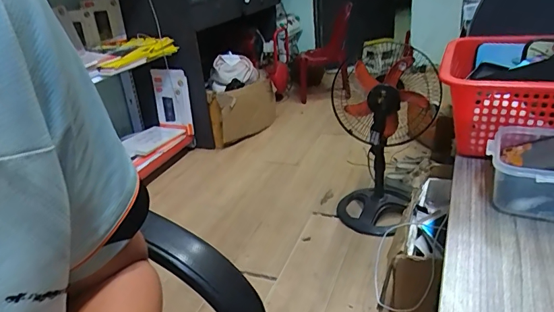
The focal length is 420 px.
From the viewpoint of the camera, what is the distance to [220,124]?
229.1 centimetres

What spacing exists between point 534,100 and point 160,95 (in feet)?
6.652

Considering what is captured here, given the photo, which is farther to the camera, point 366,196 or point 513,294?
point 366,196

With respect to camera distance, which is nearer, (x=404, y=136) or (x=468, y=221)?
(x=468, y=221)

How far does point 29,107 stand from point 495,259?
1.083 feet

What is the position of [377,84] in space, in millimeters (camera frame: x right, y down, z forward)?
(332, -238, 1381)

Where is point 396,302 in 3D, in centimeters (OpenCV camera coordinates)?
(29.0, 35.4, 100.9)

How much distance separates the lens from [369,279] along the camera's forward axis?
1266 millimetres

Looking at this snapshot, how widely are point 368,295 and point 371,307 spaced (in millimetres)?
35

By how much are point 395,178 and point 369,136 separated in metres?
0.367

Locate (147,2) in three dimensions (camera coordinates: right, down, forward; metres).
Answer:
(-0.621, -0.734, 1.994)

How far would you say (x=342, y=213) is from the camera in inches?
65.60

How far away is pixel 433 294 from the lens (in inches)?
36.46

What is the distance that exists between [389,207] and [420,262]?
2.036ft

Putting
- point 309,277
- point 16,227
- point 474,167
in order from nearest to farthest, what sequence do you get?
point 16,227, point 474,167, point 309,277

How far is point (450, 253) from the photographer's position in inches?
13.08

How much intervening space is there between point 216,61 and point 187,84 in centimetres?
39.3

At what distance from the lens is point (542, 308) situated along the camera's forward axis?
0.898 ft

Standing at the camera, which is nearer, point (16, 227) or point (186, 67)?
point (16, 227)

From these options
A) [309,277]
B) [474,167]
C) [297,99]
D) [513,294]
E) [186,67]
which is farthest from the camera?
[297,99]

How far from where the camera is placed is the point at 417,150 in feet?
6.702

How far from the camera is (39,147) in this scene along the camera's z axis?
0.218 meters

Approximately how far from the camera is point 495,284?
0.969 feet
